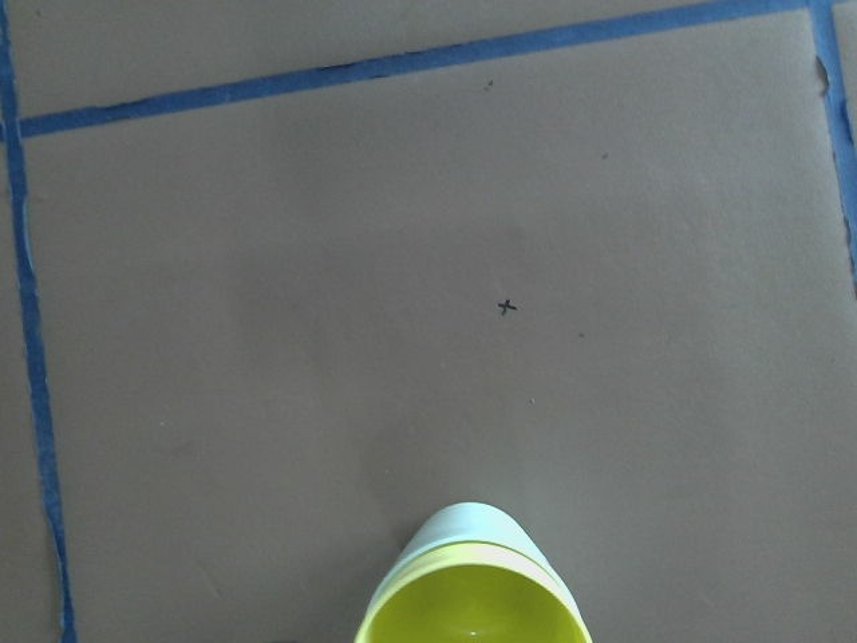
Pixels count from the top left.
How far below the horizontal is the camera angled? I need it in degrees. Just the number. 86
